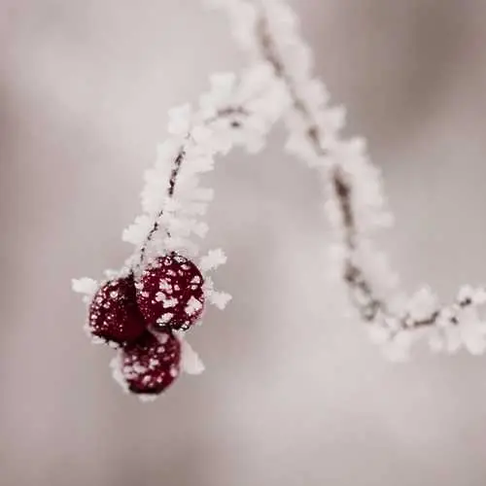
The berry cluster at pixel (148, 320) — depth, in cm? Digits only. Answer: 12.6
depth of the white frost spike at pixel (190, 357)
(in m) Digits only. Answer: 0.142
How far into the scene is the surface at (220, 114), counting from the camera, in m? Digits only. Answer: 0.124
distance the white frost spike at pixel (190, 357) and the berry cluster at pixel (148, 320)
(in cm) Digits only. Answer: 1.7
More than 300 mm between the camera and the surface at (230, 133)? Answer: No.
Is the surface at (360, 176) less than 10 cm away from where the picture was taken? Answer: No.
